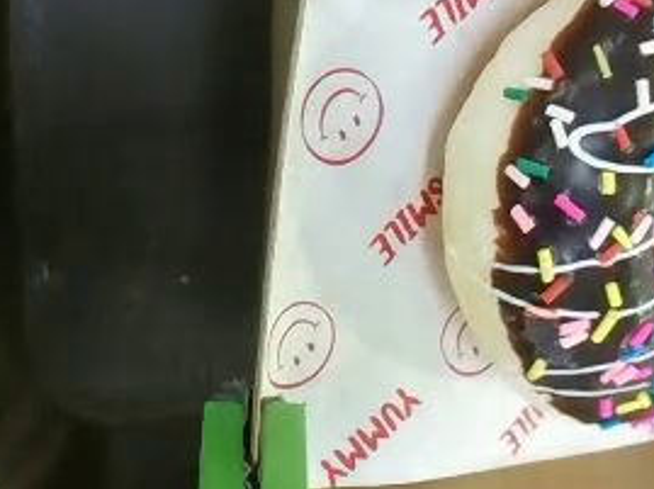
depth to the cardboard boat near (363, 125): 157 mm
3D dist the surface at (582, 400) to the cardboard boat near (363, 125): 66 mm
camera range to the surface at (368, 229): 163 mm
camera-to-surface at (470, 203) distance: 153 mm
the surface at (382, 251) range from camera: 165 mm
the surface at (528, 251) depth value: 148 mm
